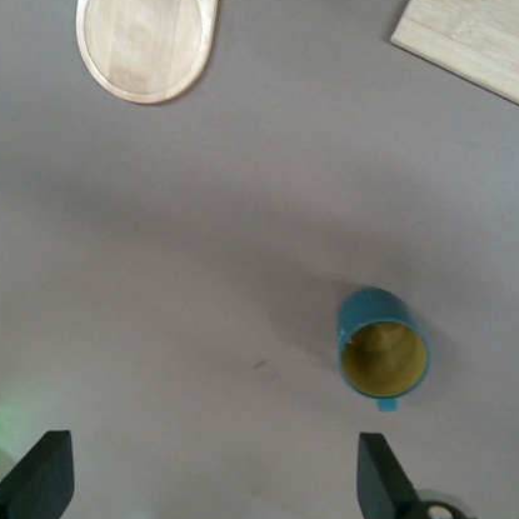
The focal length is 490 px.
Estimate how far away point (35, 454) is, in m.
0.133
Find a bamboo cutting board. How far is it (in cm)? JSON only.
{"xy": [145, 21], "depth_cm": 47.3}
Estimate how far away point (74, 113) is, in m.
0.517
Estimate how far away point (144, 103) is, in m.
0.502
